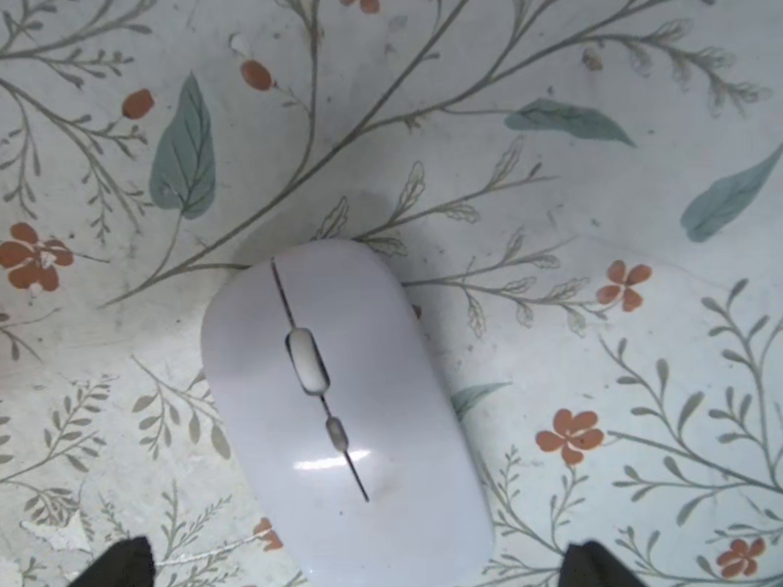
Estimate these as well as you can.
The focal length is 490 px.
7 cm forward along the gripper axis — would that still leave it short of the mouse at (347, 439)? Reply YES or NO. NO
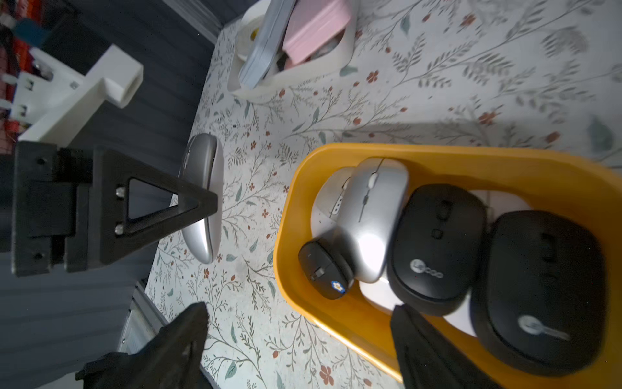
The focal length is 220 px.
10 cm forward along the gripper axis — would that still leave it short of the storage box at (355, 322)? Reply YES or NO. NO
